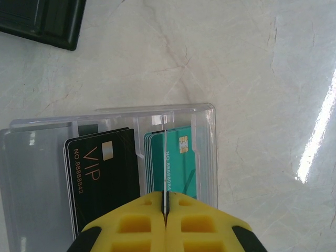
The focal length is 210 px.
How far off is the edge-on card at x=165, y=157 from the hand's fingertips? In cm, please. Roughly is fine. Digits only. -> 3
